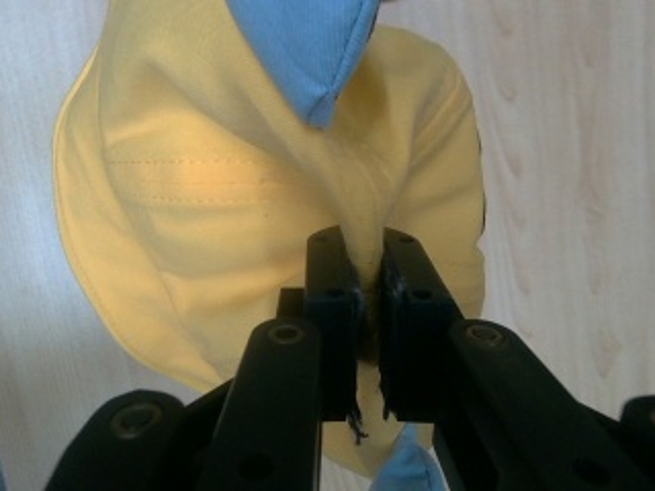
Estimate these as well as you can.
The range from the camera to pixel <31, 395> is 25.4 centimeters.
Pixel <29, 105> is at a depth of 23.6 centimeters.
Given pixel <580, 275> and pixel <418, 299>, the farther one from the lens is pixel <580, 275>.
Looking through the camera, pixel <545, 266> is about 32.5 centimeters away.
With pixel <56, 230> set to zero depth, pixel <553, 70> sits at 6.1 centimeters.
The distance from pixel <29, 105> to pixel <56, 230> is 6.9 centimeters.
